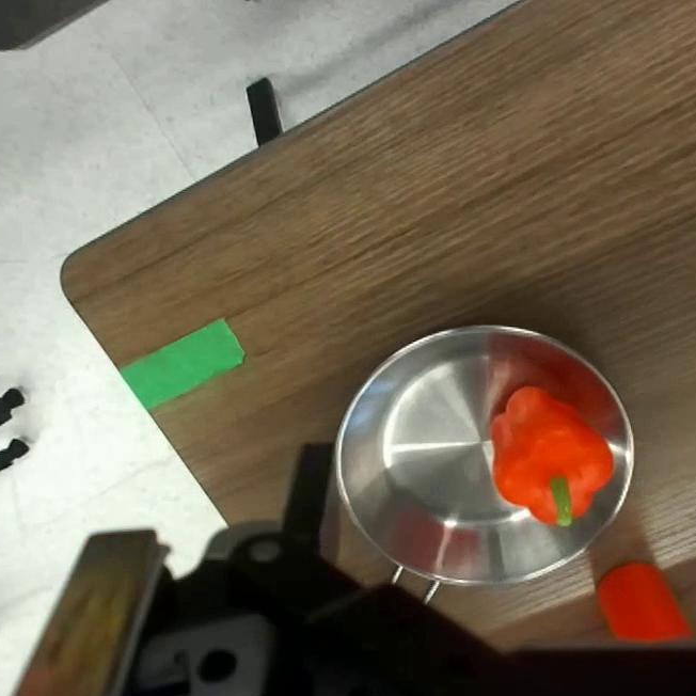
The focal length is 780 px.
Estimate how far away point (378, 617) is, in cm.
9.2
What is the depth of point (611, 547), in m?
0.413
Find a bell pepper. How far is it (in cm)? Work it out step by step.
Location: (553, 457)
Opposite edges: (494, 419), (593, 493)
Apparent size = √((593 − 494)² + (493 − 419)²) = 124 px
Actual size ≈ 5.7 cm
Depth = focal length × actual size / apparent size = 780 × 5.7 / 124 = 35.9 cm
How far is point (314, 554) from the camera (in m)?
0.115
